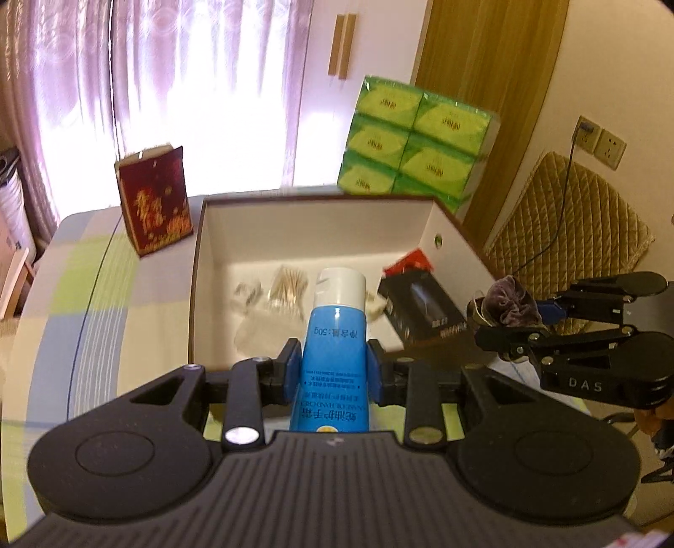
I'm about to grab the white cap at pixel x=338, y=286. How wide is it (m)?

0.026 m

